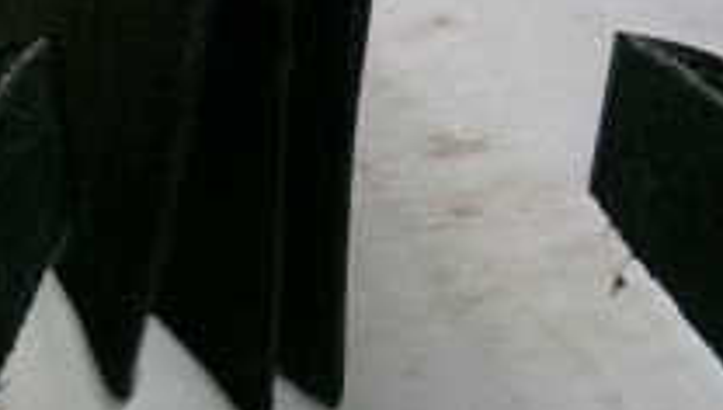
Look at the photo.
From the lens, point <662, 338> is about 0.226 metres away.
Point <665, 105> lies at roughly 0.103 metres from the camera.
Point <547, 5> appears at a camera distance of 0.332 metres.
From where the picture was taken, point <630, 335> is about 0.227 metres away.
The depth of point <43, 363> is 0.231 metres.
